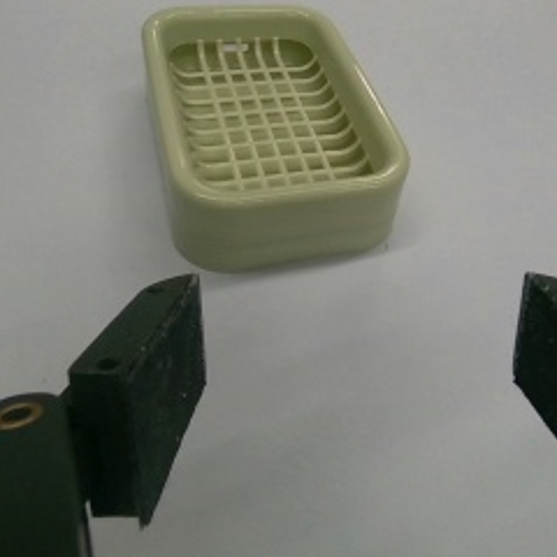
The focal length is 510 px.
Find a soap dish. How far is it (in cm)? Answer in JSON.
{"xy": [281, 145], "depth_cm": 20.1}
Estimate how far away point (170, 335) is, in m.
0.082
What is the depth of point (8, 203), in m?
0.187
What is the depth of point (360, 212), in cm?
17.9
